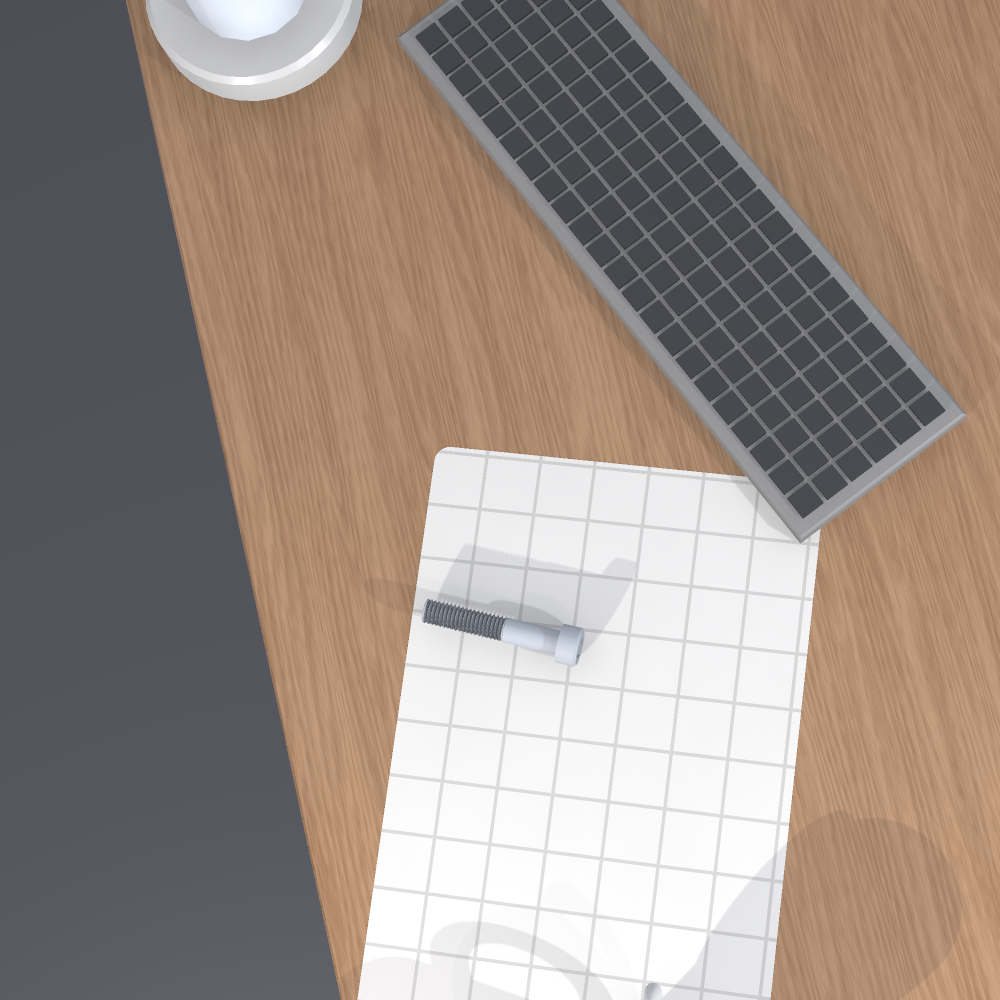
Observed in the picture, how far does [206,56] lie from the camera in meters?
1.456

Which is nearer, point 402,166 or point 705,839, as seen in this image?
point 705,839

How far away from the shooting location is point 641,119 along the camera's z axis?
1.426 m

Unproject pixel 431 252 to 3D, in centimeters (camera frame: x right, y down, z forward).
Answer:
(-4.5, -16.3, 144.3)

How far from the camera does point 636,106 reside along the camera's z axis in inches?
56.23

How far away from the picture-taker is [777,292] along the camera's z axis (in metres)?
1.389

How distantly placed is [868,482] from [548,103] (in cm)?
32.7

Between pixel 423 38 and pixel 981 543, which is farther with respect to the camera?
pixel 423 38

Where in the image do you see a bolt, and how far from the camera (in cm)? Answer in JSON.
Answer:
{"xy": [509, 630], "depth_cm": 136.2}

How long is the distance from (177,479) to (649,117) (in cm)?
87.6

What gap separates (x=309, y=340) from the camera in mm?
1441

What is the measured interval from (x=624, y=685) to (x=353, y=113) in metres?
0.427

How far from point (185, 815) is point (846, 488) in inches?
37.18

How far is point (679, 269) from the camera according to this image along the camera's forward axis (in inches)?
55.15

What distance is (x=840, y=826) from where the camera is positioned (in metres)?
1.330

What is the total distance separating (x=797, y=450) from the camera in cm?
136.9

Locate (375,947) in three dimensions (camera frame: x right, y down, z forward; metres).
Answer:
(-0.077, 0.276, 1.351)
